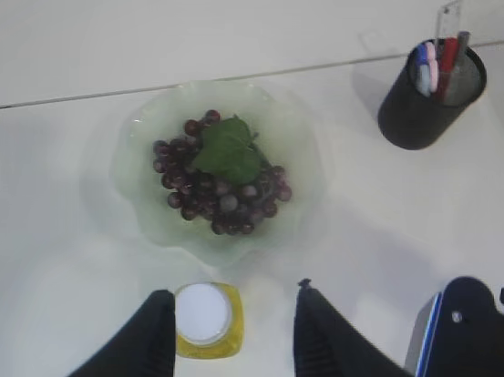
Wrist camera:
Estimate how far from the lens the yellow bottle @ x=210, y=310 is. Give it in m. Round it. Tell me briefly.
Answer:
Looks like 0.30m.
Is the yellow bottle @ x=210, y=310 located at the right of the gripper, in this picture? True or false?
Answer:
false
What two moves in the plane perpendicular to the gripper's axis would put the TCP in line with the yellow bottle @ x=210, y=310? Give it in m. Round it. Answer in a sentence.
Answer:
Move 0.01m to the left and 0.10m down.
